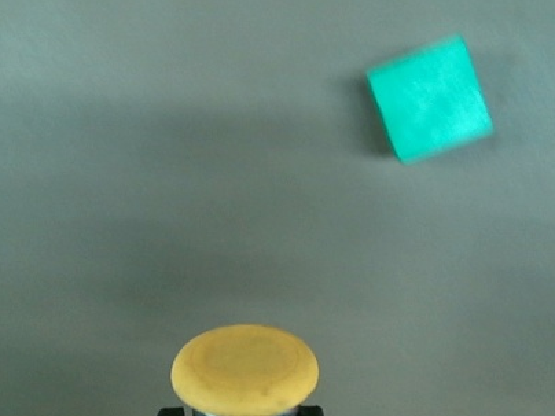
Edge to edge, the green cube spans 49 mm.
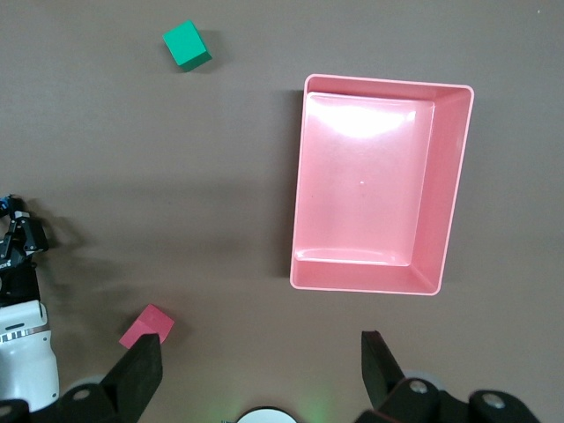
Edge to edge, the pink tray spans 253 mm.
